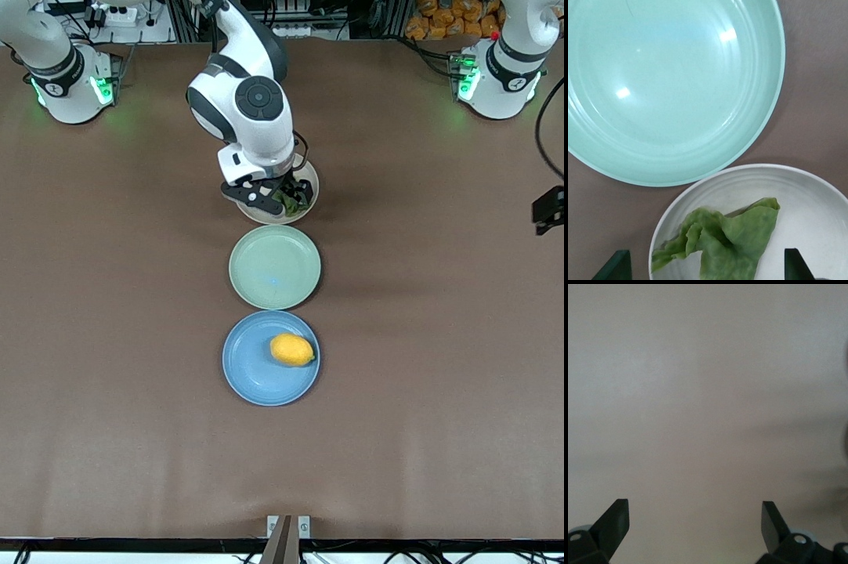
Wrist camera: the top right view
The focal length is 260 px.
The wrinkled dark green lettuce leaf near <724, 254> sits 68 mm from the gripper's fingertips.
